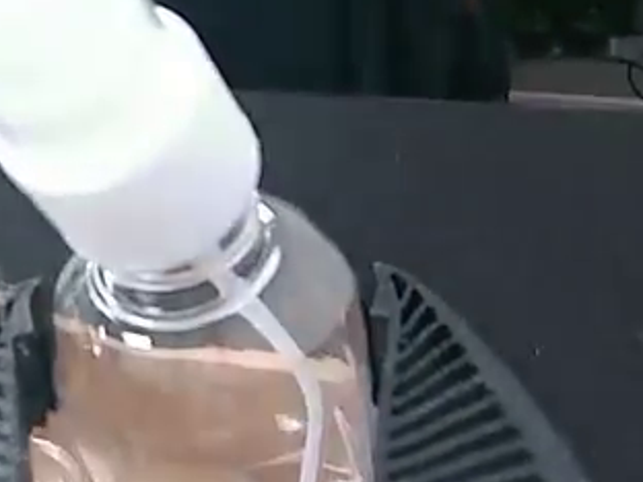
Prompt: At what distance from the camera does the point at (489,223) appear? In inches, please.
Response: 13.0 inches.

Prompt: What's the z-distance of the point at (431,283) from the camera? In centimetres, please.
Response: 31.4 centimetres.

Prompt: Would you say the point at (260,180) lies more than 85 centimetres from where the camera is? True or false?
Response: False.

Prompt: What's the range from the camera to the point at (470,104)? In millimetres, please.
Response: 378 millimetres.

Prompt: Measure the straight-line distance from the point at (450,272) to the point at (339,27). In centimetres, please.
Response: 29.6 centimetres.

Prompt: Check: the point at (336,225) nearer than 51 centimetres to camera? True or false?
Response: True.

